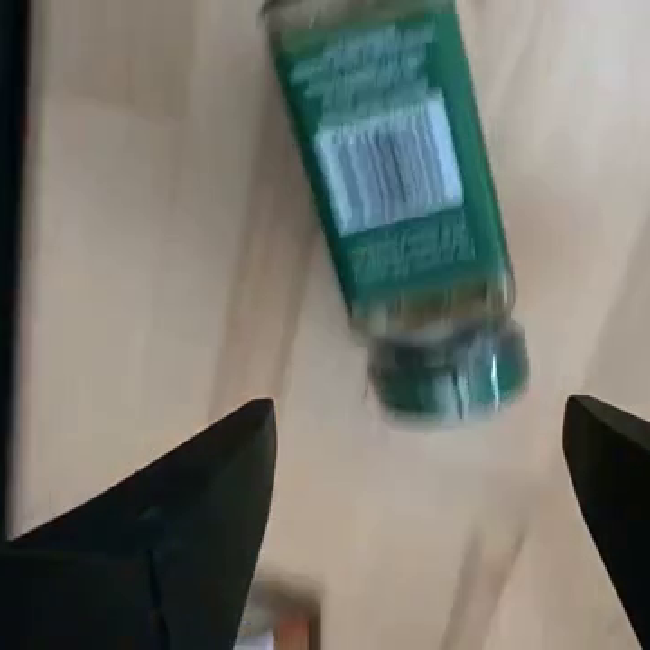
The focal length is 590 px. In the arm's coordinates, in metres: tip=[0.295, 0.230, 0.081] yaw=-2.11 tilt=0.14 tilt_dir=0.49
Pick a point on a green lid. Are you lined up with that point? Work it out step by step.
Green lid: pixel (452, 378)
Where the gripper would land: (427, 356)
Error right in the image: about 0.006 m
Error up in the image: about -0.006 m
Image right, in the arm's axes = (cos(yaw), sin(yaw)) = (cos(-2.11), sin(-2.11)) = (-0.513, -0.858)
Image up, in the arm's axes = (-sin(yaw), cos(yaw)) = (0.858, -0.513)
Move = error right * image right + error up * image up = 0.006 * (-0.513, -0.858) + (-0.006) * (0.858, -0.513) = (-0.008, -0.002) m
New position = tip + move = (0.295, 0.230) + (-0.008, -0.002) = (0.287, 0.228) m
Length of the move = sqrt((-0.008)^2 + (-0.002)^2) = 0.008 m
Lined up (within 0.02 m)? 0.008 < 0.02, so yes
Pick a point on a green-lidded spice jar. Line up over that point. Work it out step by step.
Green-lidded spice jar: pixel (369, 53)
Where the gripper would land: (427, 356)
Error right in the image: about -0.014 m
Error up in the image: about 0.068 m
Image right, in the arm's axes = (cos(yaw), sin(yaw)) = (cos(-2.11), sin(-2.11)) = (-0.513, -0.858)
Image up, in the arm's axes = (-sin(yaw), cos(yaw)) = (0.858, -0.513)
Move = error right * image right + error up * image up = -0.014 * (-0.513, -0.858) + 0.068 * (0.858, -0.513) = (0.066, -0.023) m
New position = tip + move = (0.295, 0.230) + (0.066, -0.023) = (0.361, 0.207) m
Length of the move = sqrt(0.066^2 + (-0.023)^2) = 0.070 m
Lined up before the move (within 0.02 m)? 0.070 >= 0.02, so no
